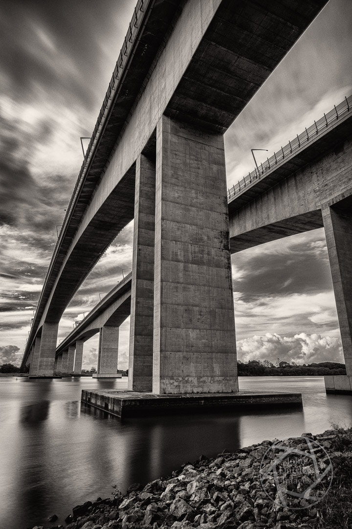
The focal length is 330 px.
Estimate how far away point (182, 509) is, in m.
3.36
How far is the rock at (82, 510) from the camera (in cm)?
367.6
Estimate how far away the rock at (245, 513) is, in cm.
317.6
